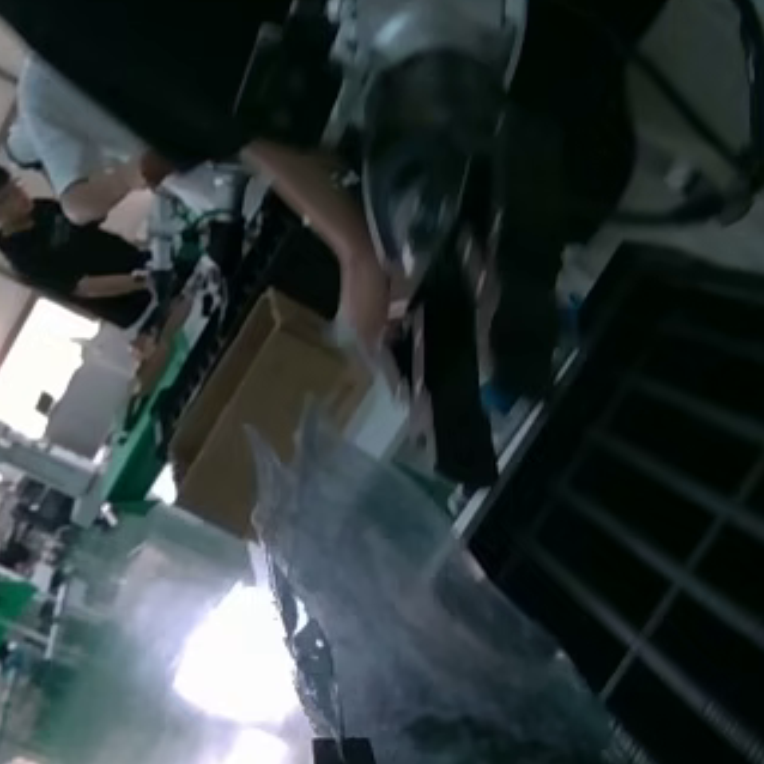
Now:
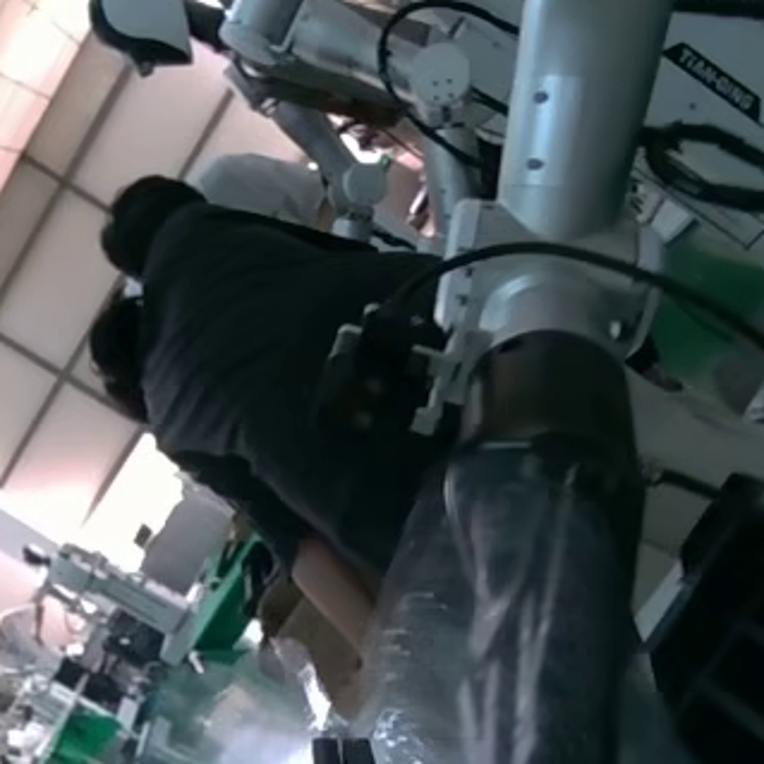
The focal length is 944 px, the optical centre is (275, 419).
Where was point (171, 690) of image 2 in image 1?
[84, 553]
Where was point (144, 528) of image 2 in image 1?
[45, 395]
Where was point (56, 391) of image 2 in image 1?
out of view
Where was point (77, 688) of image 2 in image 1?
out of view
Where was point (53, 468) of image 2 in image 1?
out of view
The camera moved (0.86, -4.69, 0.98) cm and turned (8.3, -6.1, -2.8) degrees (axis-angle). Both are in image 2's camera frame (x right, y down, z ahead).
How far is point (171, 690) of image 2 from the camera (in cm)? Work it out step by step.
In image 1: (84, 553)
Lens distortion: small
Without the rotation = (84, 553) rotated by (-8.3, 6.1, 2.8) degrees = (173, 686)
Disparity in y = 686 - 690 = -4 px, too small to triangulate
Depth by eye ≈ 725.0 cm
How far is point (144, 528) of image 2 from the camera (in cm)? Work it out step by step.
In image 1: (45, 395)
Lens distortion: small
Without the rotation = (45, 395) rotated by (-8.3, 6.1, 2.8) degrees = (146, 523)
Disparity in y = 523 - 528 = -5 px, too small to triangulate
Depth by eye ≈ 752.1 cm
